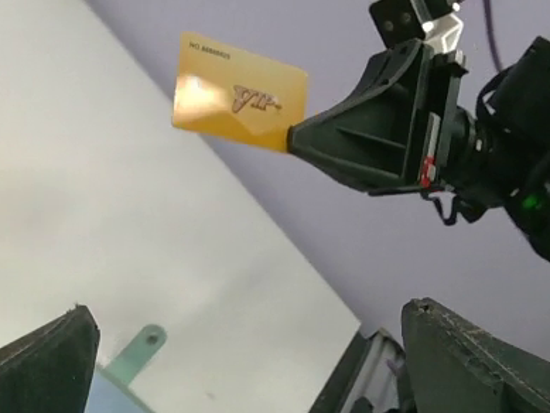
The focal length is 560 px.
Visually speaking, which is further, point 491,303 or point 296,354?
point 491,303

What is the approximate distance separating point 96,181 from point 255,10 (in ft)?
1.338

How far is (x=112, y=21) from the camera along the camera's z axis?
37.08 inches

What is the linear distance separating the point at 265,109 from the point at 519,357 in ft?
0.824

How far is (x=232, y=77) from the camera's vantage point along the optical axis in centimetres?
31.8

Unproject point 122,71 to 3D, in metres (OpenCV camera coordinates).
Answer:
(-0.228, -0.200, 0.836)

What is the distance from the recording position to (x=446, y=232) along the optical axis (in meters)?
0.806

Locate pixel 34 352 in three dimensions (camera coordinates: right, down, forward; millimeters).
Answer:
(-47, 29, 107)

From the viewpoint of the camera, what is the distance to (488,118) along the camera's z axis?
1.366 feet

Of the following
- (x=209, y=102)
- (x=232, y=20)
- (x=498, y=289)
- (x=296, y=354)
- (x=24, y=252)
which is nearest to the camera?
(x=209, y=102)

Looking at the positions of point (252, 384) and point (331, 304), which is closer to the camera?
point (252, 384)

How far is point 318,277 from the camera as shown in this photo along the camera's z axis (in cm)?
84.6

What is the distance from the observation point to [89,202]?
0.557 metres

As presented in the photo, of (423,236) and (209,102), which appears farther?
(423,236)

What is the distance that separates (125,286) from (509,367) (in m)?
0.453

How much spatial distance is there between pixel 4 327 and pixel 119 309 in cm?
11.2

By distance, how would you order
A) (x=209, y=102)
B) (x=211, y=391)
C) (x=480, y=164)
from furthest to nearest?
(x=211, y=391), (x=480, y=164), (x=209, y=102)

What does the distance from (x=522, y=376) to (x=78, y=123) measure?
24.79 inches

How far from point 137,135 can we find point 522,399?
700mm

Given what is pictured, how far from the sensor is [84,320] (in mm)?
136

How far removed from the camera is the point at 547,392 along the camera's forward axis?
0.080m

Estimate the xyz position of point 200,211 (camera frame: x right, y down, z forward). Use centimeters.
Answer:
(-9.6, 0.7, 71.3)

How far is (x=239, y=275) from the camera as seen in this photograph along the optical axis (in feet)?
2.208
